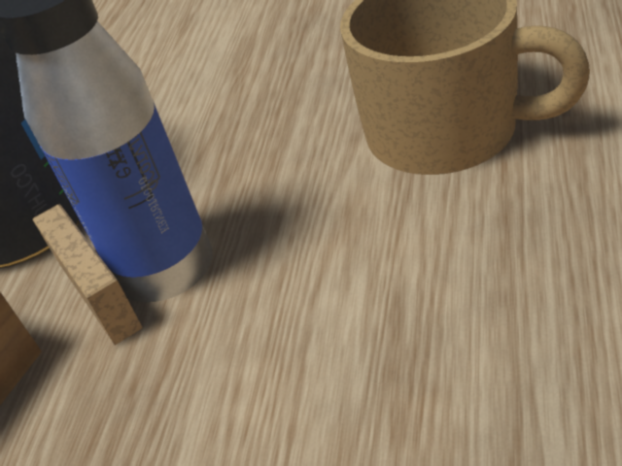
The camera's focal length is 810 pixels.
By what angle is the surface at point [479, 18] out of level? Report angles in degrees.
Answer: 89°
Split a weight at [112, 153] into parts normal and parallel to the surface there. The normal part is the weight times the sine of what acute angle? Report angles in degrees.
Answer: 1°
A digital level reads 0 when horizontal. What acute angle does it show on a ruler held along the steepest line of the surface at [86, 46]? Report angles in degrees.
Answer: 72°
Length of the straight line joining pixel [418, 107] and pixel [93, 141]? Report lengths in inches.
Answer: 5 inches
